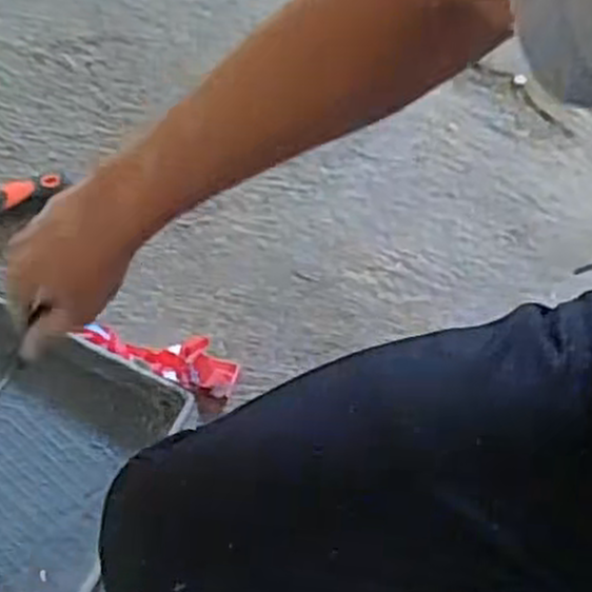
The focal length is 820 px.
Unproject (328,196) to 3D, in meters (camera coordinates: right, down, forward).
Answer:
(0.028, -0.091, 0.849)

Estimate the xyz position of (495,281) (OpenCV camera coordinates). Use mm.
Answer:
(186, -7, 830)

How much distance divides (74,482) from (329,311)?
11.33 inches

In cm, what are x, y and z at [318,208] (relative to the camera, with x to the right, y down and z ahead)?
(1.8, -8.0, 84.1)

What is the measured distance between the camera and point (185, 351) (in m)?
0.712

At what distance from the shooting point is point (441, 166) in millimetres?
874

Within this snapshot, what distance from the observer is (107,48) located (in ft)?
2.944

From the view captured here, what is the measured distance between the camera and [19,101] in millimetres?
860

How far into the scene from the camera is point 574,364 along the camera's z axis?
1.570ft

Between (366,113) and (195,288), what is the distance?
14.54 inches

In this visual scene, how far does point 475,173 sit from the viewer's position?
875mm

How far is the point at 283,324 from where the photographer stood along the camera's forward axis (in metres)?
0.783

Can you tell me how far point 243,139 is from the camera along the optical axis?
1.509 ft

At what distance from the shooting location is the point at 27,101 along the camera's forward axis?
0.862 m

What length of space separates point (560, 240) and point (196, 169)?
48.2 centimetres
